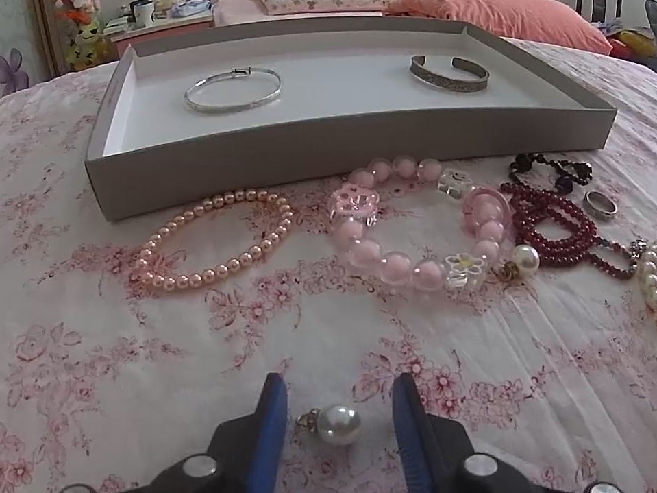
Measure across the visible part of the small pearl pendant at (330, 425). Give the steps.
True span ≈ 1.9 cm
Opposite edges: (297, 425), (360, 425)
Span in pixels = 360 - 297 = 63 px
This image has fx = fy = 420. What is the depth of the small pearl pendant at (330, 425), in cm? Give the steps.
Distance = focal length · true span / span in pixels = 420 · 1.9 / 63 = 12.7 cm
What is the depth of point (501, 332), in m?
0.149
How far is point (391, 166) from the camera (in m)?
0.203
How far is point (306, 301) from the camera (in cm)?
15.5
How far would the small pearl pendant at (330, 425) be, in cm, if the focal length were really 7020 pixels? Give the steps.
Distance = focal length · true span / span in pixels = 7020 · 1.9 / 63 = 211.7 cm
